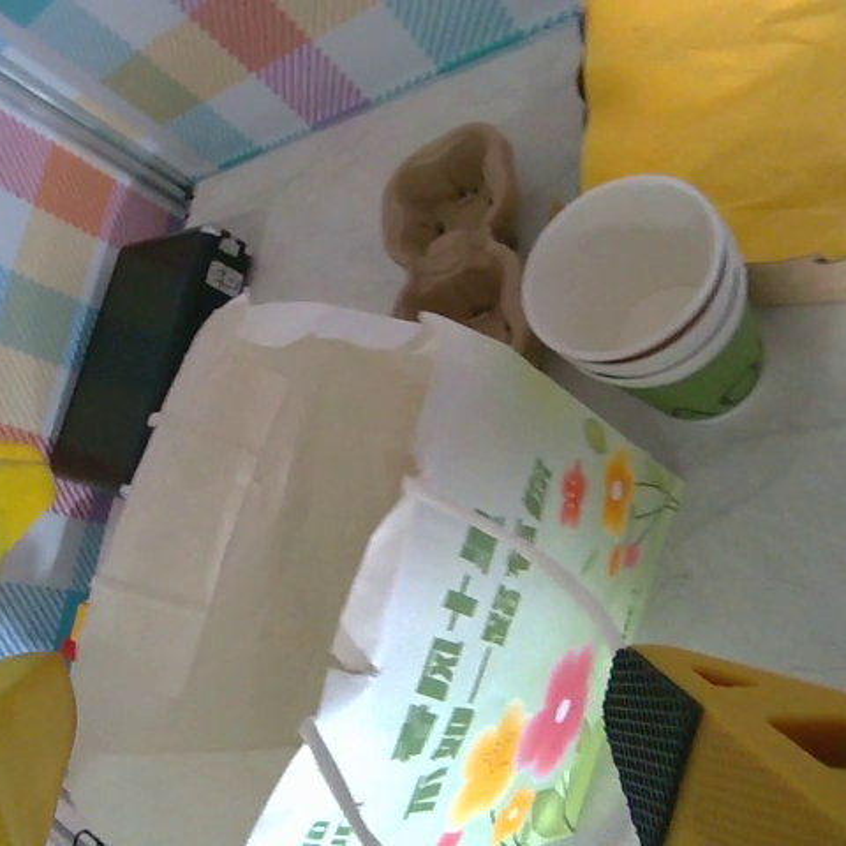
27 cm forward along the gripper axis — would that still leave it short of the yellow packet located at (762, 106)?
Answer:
Yes
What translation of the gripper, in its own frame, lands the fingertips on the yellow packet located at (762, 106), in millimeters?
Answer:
It's 243 mm to the right, 63 mm up and 364 mm forward in the gripper's frame.
